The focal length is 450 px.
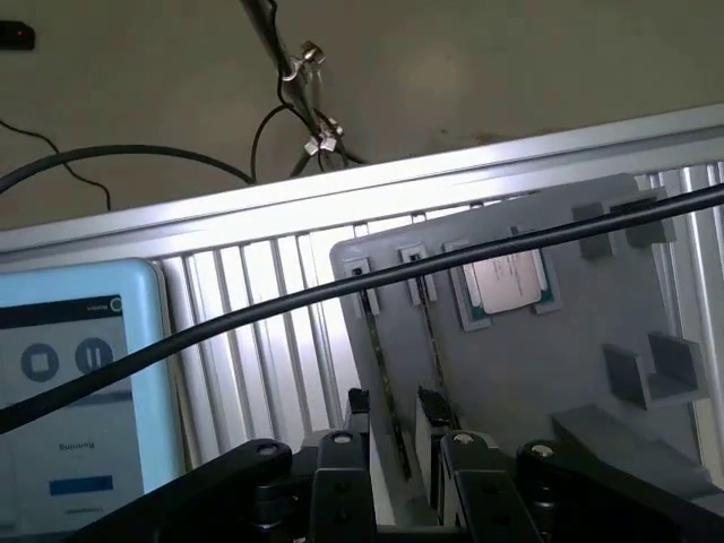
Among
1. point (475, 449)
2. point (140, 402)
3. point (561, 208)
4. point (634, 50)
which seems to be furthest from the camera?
point (634, 50)

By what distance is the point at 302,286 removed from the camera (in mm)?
301

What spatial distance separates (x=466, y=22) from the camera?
3.668 feet

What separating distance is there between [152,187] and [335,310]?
3.243 ft

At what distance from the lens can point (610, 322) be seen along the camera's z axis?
0.29 meters

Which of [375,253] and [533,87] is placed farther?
[533,87]

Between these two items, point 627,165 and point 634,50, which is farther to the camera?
point 634,50

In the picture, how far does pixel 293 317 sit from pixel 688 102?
1.26 m

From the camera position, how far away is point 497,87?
1116mm

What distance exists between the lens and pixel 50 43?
110.8 cm

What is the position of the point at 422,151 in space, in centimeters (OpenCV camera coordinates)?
(15.3, -31.5, 111.6)

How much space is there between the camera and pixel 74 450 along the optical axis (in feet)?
0.89

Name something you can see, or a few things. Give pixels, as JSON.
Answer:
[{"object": "black cable", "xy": [566, 232]}]

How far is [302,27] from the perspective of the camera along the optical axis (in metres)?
1.12

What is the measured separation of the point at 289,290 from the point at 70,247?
0.512 ft

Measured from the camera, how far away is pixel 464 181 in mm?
299

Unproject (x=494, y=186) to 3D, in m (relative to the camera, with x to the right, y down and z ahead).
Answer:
(0.089, -0.061, 0.297)

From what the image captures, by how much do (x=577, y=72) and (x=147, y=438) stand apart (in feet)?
4.07
